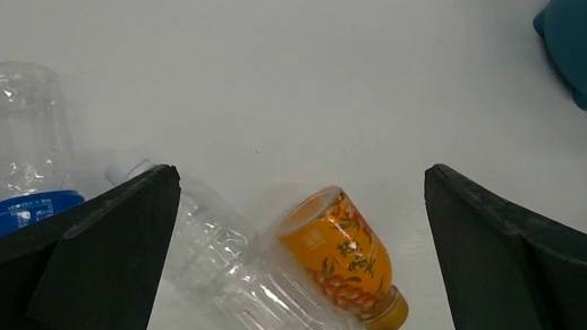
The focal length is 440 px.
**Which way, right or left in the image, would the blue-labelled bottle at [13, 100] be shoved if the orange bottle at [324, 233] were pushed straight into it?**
Left

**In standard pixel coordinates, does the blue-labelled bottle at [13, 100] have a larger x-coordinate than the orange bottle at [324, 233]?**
No

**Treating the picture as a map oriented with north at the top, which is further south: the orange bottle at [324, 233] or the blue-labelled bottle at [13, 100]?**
The orange bottle

